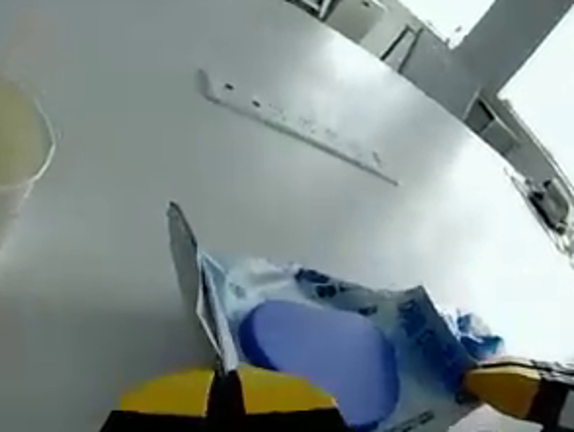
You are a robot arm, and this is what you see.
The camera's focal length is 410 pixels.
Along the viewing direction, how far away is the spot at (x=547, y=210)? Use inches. 55.2
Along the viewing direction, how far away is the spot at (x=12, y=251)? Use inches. 6.7
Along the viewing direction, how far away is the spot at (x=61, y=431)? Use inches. 5.4
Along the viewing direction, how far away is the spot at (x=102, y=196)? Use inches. 9.0
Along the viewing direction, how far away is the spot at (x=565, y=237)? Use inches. 58.2
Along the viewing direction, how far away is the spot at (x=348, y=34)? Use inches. 130.6
